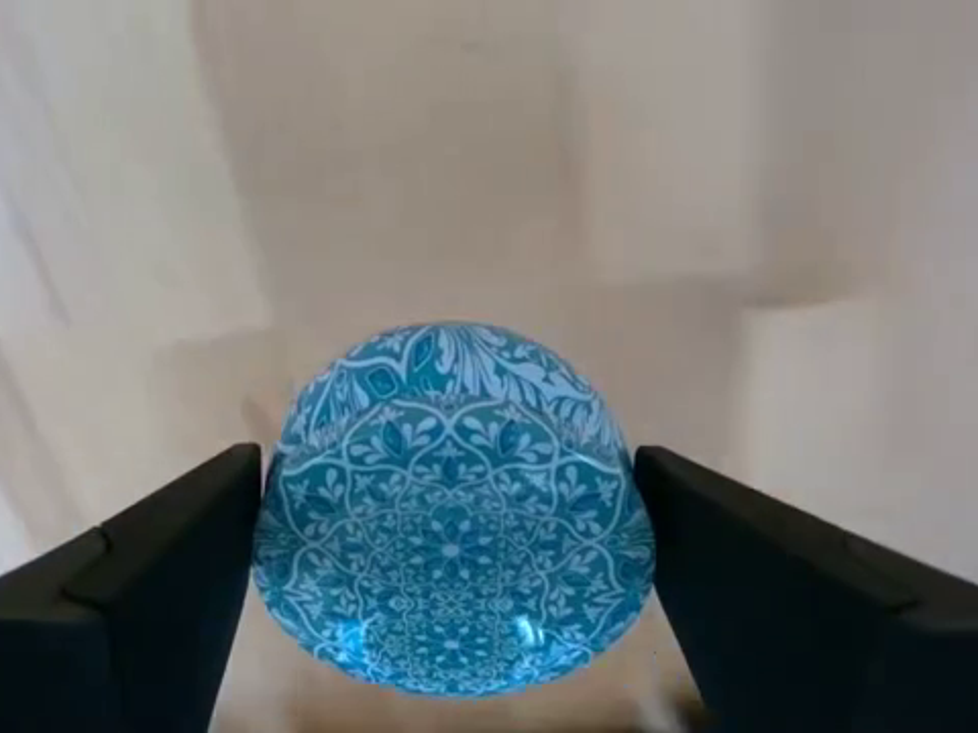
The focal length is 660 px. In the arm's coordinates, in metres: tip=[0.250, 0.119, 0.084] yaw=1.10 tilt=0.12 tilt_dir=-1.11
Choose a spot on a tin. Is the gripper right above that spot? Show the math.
Tin: at (451, 512)
Going straight down, the gripper lands at: (457, 474)
Gap right in the image: about -0.001 m
Gap up in the image: about 0.005 m, ignoring height (the point only appears below the landing spot because of the viewpoint)
Image right, in the arm's axes = (cos(yaw), sin(yaw)) = (cos(1.10), sin(1.10)) = (0.454, 0.891)
Image up, in the arm's axes = (-sin(yaw), cos(yaw)) = (-0.891, 0.454)
Move = gap right * image right + gap up * image up = -0.001 * (0.454, 0.891) + 0.005 * (-0.891, 0.454) = (-0.005, 0.001) m
Goal = tip + move = (0.250, 0.119) + (-0.005, 0.001) = (0.245, 0.120) m
Distance to move = sqrt((-0.005)^2 + 0.001^2) = 0.005 m
Lined up (within 0.02 m)? 0.005 < 0.02, so yes
